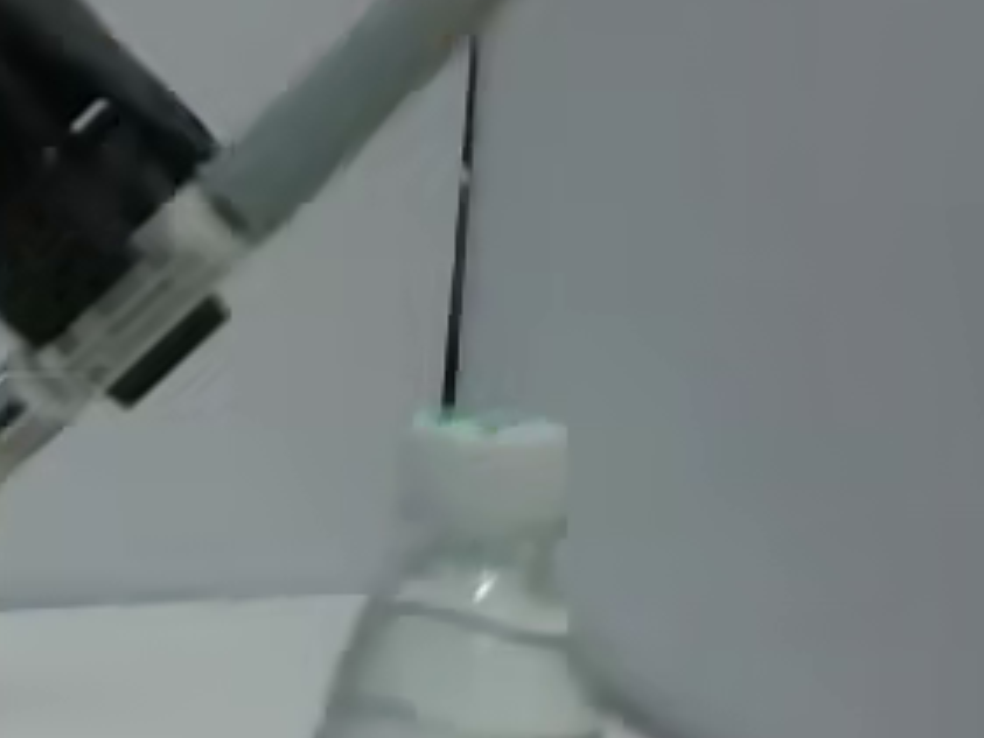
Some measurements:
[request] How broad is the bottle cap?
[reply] 3.1 cm
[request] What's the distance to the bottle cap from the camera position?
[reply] 39.8 cm
